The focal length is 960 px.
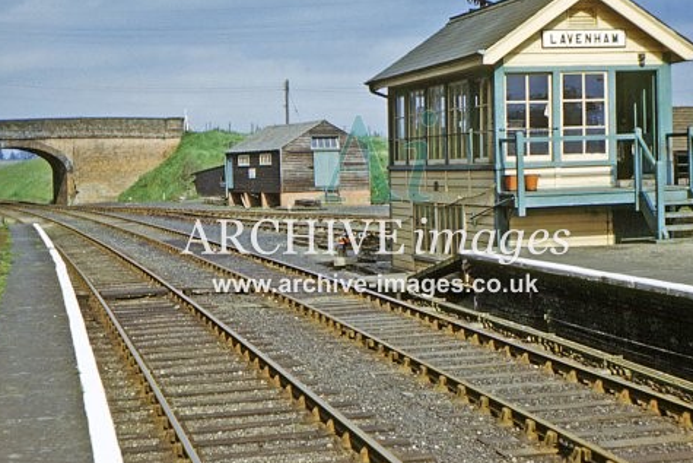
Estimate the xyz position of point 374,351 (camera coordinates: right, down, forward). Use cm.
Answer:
(32, 136, 1094)

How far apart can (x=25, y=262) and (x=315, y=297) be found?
9417 mm

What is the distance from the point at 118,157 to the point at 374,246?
47.5 metres

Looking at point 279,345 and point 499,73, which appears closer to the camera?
point 279,345

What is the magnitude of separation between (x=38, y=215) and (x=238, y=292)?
33.5m

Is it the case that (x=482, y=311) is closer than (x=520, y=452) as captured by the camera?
No

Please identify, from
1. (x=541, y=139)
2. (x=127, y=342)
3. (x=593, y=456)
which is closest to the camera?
(x=593, y=456)

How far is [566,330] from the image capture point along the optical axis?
38.1 ft

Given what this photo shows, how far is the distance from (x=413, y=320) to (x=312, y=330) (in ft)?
4.68

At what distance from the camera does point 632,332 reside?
10125 millimetres

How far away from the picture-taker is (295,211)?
42.7 meters

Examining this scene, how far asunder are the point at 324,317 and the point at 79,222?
1142 inches

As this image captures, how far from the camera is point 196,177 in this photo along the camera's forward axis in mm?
61137

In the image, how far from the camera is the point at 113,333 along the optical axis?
12.2 metres

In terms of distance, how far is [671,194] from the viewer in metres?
14.5

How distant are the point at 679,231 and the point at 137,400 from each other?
9689 mm

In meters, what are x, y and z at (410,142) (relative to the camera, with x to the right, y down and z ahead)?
(1.17, -1.63, 17.46)

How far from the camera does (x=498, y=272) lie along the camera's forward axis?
13329 millimetres

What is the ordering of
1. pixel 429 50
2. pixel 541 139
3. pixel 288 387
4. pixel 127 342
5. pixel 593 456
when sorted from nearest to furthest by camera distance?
pixel 593 456 < pixel 288 387 < pixel 127 342 < pixel 541 139 < pixel 429 50

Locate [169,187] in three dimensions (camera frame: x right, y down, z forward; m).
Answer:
(-11.52, -2.86, 62.93)

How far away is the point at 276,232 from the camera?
99.3 ft

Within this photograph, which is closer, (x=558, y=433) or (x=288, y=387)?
(x=558, y=433)

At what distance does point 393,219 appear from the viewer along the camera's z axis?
1815 cm
